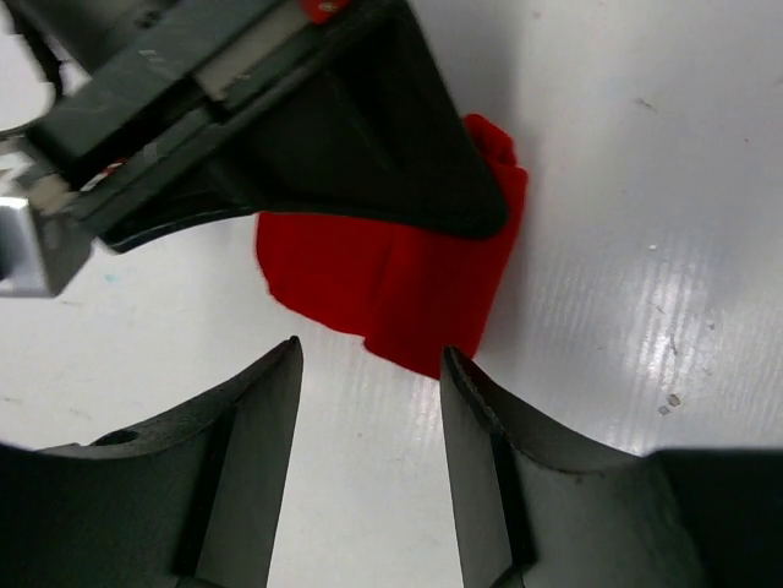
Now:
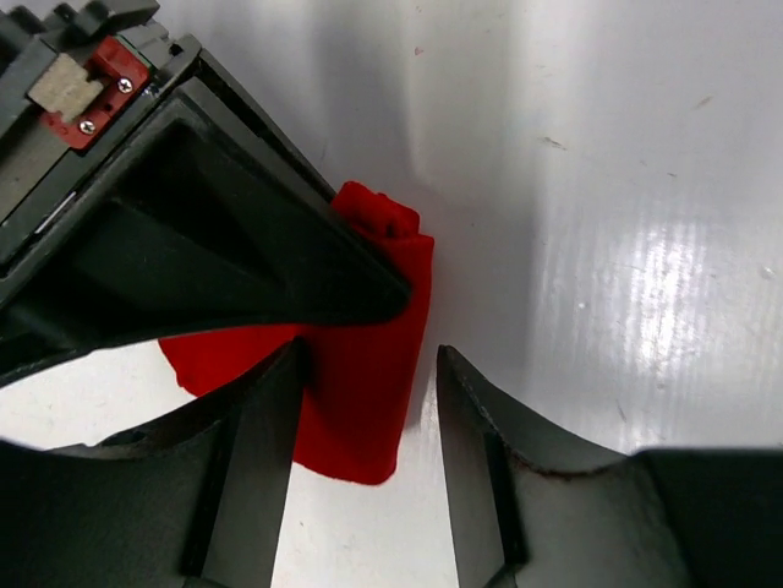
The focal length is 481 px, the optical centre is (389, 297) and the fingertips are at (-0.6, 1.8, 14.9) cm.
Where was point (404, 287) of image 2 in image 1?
[505, 208]
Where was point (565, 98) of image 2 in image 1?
[662, 67]
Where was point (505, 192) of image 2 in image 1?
[596, 144]
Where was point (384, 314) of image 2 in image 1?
[483, 231]
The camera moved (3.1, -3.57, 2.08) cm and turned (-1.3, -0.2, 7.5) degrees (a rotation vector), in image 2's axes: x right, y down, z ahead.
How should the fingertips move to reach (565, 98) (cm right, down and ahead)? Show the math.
Match in image 1: (662, 67)
Lens distortion: small
Corrected for the turn = (662, 67) rotated by (1.3, 0.2, -7.5) degrees = (634, 19)
Disparity in y = 19 - 98 = -79 px
Pixels from centre = 19 - 297 = -278 px
Depth = (focal length * move down - pixels from centre * move ahead) / disparity = (481 * (-3.57) - (-278) * 2.08) / (-79) = (-1717.17 - (-578.24)) / (-79) = -1138.93 / (-79) = 14.4 cm
Right of the camera = (x - centre x) * depth / focal length = (565 - 389) * 14.4 / 481 = 5.3 cm
Down from the camera = (y - centre y) * depth / focal length = (98 - 297) * 14.4 / 481 = -6.0 cm
From the fingertips = (right, down, depth) - fingertips = (5.3, -6.0, 14.4) - (-0.6, 1.8, 14.9) = (5.9, -7.8, -0.5) cm
Between the fingers? no
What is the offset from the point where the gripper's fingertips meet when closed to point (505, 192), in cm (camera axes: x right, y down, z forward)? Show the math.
Match in image 1: (596, 144)
Lens distortion: small
Corrected for the turn = (596, 144) rotated by (1.3, 0.2, -7.5) degrees = (577, 106)
Disparity in y = 106 - 192 = -86 px
Pixels from centre = 106 - 297 = -191 px
Depth = (focal length * move down - pixels from centre * move ahead) / disparity = (481 * (-3.57) - (-191) * 2.08) / (-86) = (-1717.17 - (-397.28)) / (-86) = -1319.89 / (-86) = 15.3 cm
Right of the camera = (x - centre x) * depth / focal length = (505 - 389) * 15.3 / 481 = 3.7 cm
Down from the camera = (y - centre y) * depth / focal length = (192 - 297) * 15.3 / 481 = -3.3 cm
From the fingertips = (right, down, depth) - fingertips = (3.7, -3.3, 15.3) - (-0.6, 1.8, 14.9) = (4.3, -5.1, 0.4) cm
Between the fingers? no
